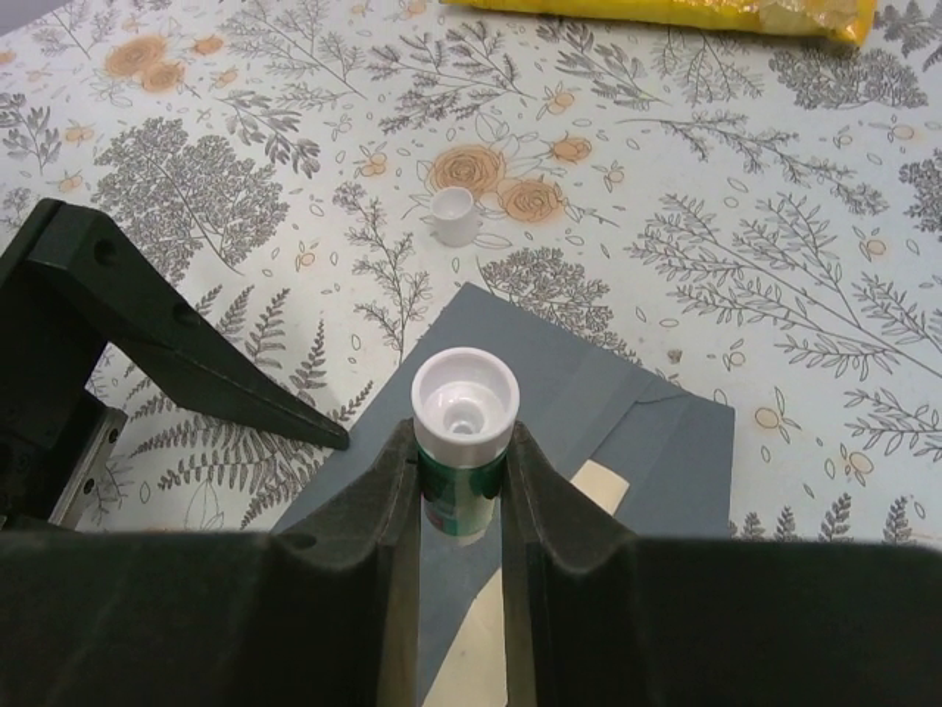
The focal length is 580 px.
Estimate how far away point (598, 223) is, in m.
0.274
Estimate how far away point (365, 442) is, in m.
0.238
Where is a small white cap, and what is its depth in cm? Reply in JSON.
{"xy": [452, 205], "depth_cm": 26.9}
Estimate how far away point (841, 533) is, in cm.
19.6
